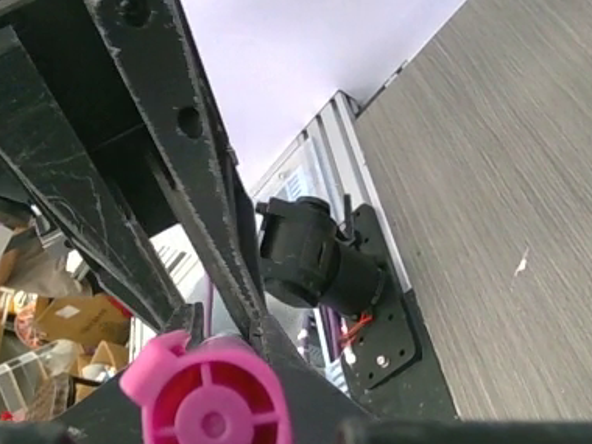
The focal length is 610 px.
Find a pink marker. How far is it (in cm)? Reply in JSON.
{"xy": [215, 421], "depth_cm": 7.0}
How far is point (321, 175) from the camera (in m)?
0.760
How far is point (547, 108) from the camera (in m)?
0.501
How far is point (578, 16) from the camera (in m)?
0.509
